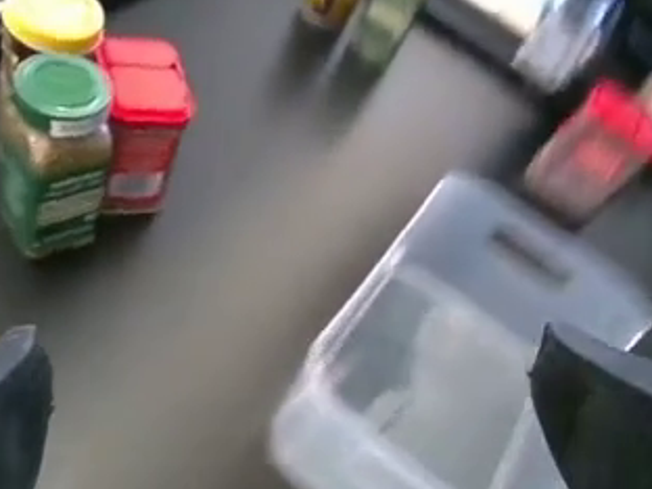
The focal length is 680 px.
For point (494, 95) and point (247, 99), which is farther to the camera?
point (494, 95)

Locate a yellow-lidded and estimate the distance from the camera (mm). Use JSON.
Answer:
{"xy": [53, 17], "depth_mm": 324}

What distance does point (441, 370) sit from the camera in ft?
1.407

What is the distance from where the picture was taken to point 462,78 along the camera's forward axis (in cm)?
66.1

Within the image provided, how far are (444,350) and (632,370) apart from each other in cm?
35.3

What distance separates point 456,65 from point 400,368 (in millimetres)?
362

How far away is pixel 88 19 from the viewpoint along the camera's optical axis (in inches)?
13.15

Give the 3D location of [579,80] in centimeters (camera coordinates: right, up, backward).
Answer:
(23.7, 15.6, -68.0)

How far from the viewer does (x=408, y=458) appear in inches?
14.95

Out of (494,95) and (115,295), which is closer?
(115,295)

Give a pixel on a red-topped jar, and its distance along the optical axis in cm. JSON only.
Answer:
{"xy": [145, 111], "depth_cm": 34.8}

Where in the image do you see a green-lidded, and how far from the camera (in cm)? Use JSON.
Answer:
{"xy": [57, 145], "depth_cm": 30.1}

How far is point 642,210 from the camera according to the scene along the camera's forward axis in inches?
25.12

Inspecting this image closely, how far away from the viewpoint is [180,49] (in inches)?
20.77

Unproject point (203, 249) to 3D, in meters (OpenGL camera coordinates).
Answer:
(-0.077, -0.003, -0.415)

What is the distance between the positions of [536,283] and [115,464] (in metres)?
0.273

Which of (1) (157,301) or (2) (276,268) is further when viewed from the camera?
(2) (276,268)

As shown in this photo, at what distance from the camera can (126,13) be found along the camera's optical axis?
1.738 feet

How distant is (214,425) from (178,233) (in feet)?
0.413

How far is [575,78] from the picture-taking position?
0.684m
